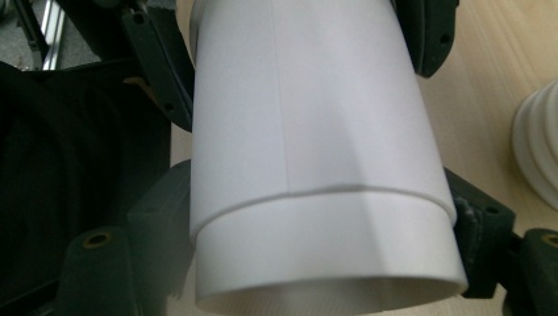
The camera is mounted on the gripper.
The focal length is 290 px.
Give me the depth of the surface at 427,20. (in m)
0.086 m.
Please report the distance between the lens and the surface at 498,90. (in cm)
17.4 cm.
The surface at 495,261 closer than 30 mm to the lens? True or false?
False.
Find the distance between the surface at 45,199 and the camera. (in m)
0.184 m.
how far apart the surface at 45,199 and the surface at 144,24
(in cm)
16.6 cm.
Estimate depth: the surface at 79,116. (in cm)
21.8 cm.
